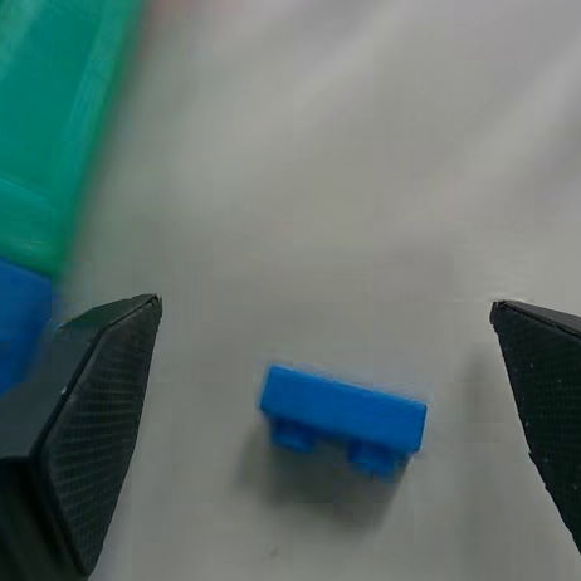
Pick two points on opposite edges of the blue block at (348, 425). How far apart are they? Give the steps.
Physical span: about 3.2 cm
Opposite edges: (259, 403), (420, 444)
Span in the image = sqrt((420 - 259)^2 + (444 - 403)^2) = 166 px
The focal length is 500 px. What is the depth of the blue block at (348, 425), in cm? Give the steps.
Distance from the camera = focal length * physical span / span in the image = 500 * 3.2 / 166 = 9.6 cm
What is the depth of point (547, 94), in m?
0.142
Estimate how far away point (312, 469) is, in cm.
10.5
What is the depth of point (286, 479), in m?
0.105
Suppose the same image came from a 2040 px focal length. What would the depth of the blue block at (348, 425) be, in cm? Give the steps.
Distance from the camera = focal length * physical span / span in the image = 2040 * 3.2 / 166 = 39.3 cm
